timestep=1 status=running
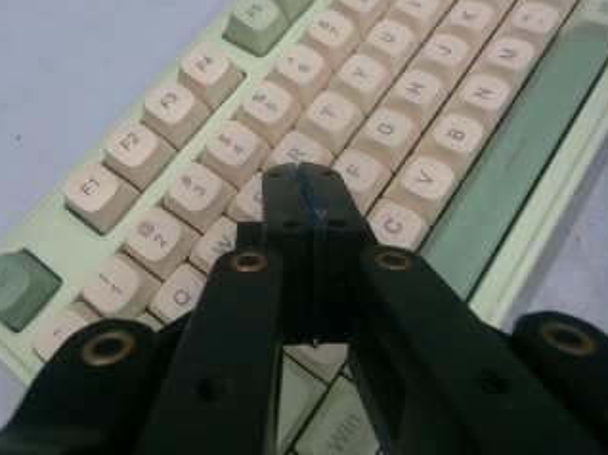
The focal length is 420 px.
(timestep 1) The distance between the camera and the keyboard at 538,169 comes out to 12.7 cm.
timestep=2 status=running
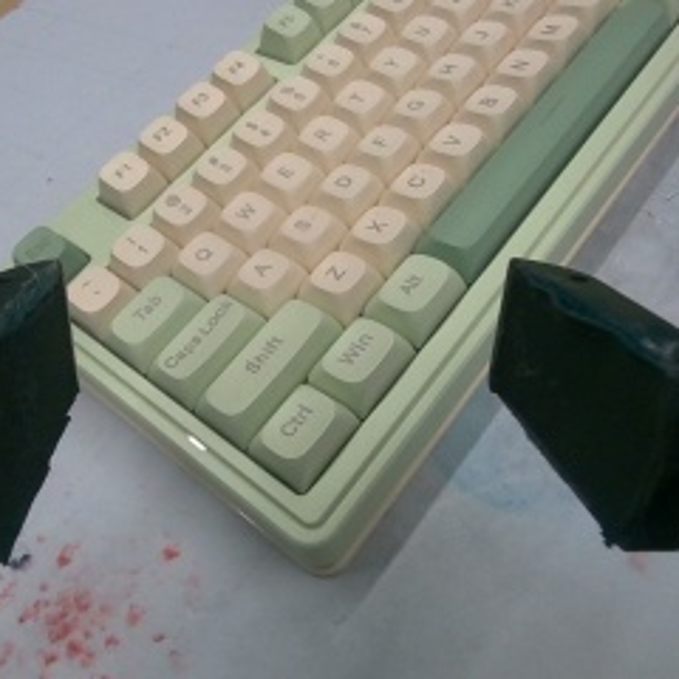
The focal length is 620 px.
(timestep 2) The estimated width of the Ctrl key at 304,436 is 2.2 cm.
